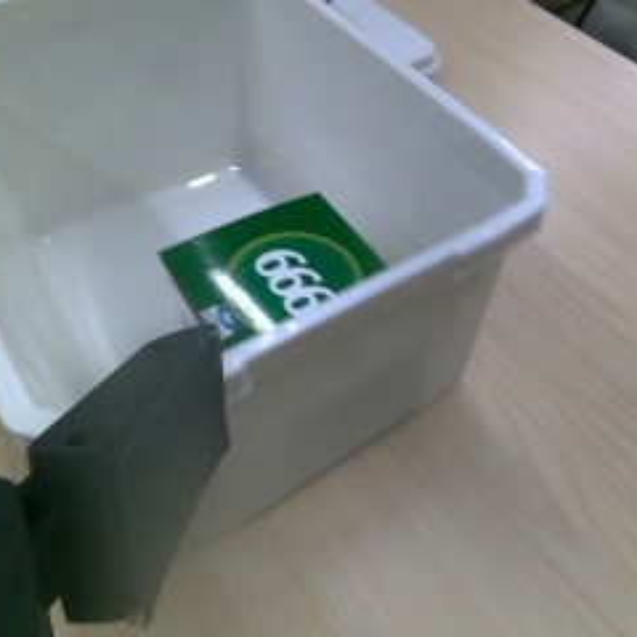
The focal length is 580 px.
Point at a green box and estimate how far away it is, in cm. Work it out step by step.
Location: (258, 272)
Edges: (187, 301), (357, 233)
Size in the image = √((357 - 187)² + (301 - 233)²) = 183 px
Actual size ≈ 7.4 cm
Distance from the camera = focal length × actual size / size in the image = 580 × 7.4 / 183 = 23.5 cm
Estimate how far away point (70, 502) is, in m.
0.06
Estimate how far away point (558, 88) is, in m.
0.46
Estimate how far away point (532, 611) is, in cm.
22.9
